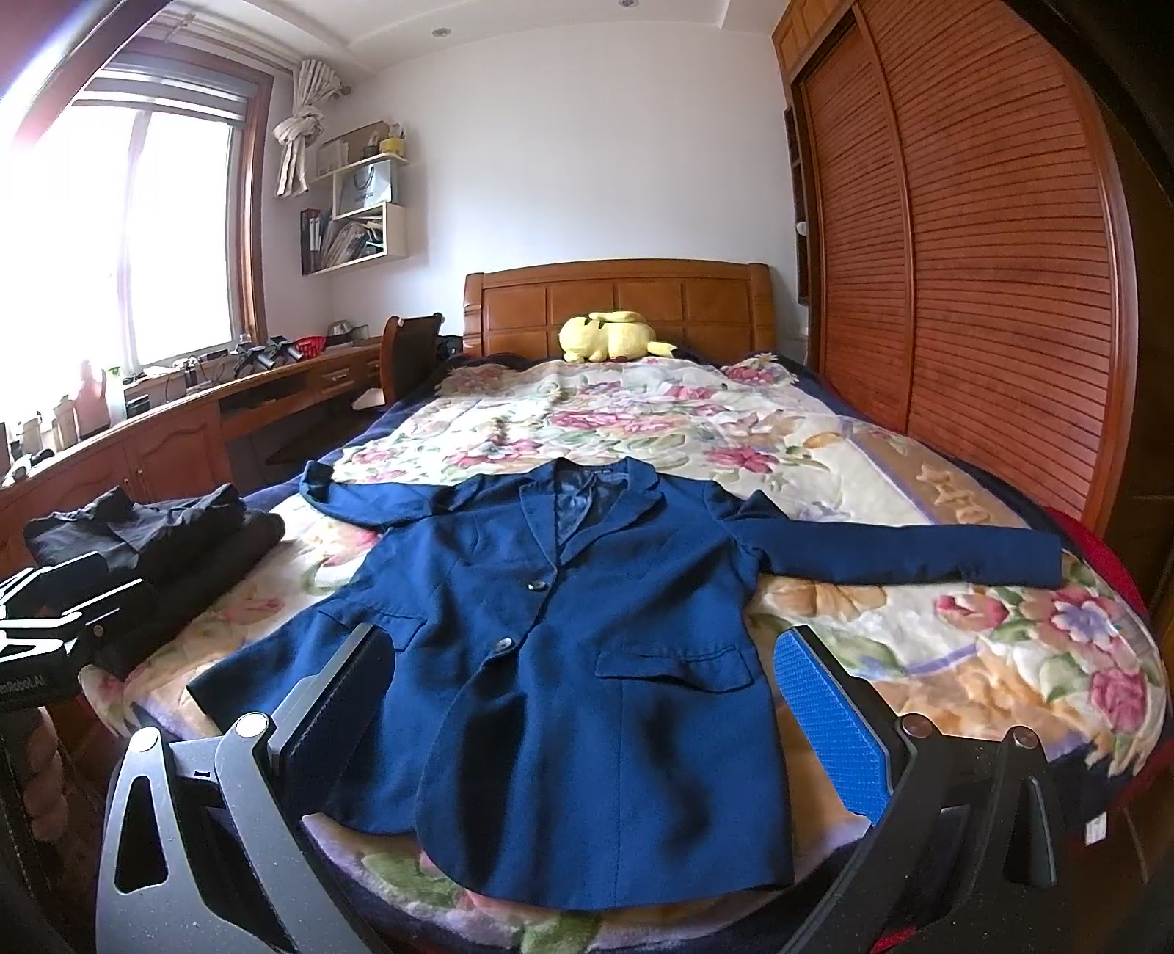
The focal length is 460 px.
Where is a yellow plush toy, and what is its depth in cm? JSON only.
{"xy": [601, 336], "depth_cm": 168.6}
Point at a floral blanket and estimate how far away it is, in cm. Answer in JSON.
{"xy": [511, 419], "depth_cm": 126.8}
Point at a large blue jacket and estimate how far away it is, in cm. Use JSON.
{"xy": [572, 740], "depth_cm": 31.5}
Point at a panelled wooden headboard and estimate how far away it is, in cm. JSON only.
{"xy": [715, 310], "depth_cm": 178.4}
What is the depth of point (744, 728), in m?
0.32
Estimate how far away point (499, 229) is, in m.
1.83
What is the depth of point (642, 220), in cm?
174.4
